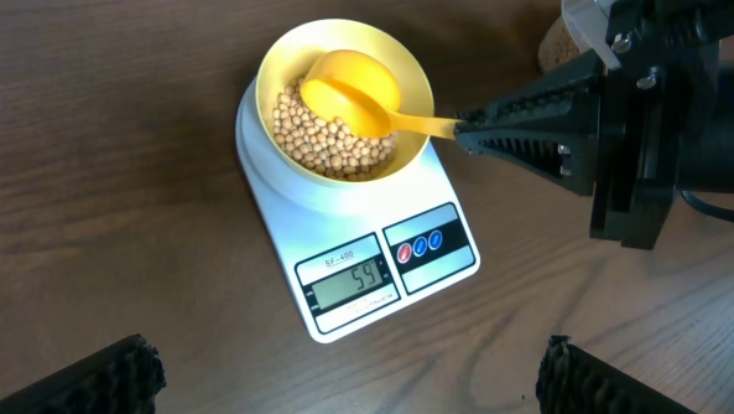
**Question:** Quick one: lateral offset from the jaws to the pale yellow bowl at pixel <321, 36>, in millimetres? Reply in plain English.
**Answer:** The TCP must translate sideways to align with the pale yellow bowl at pixel <321, 36>, by 22 millimetres left.

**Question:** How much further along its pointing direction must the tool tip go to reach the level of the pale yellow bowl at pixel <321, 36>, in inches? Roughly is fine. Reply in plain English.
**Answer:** The gripper's remaining advance to be level with the pale yellow bowl at pixel <321, 36> is 9 inches.

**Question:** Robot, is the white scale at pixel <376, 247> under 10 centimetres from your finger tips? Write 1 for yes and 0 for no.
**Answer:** 0

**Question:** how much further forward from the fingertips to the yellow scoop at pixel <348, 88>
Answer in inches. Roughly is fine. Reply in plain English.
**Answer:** For the fingertips to be even with the yellow scoop at pixel <348, 88>, the arm must advance 7 inches.

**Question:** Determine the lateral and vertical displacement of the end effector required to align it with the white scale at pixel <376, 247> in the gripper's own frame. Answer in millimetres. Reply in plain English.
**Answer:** Aligning the claw with the white scale at pixel <376, 247> in gripper coordinates takes 18 millimetres right and 79 millimetres down.

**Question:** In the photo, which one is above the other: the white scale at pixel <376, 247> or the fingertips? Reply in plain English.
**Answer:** The white scale at pixel <376, 247> appears above the fingertips in the photo.

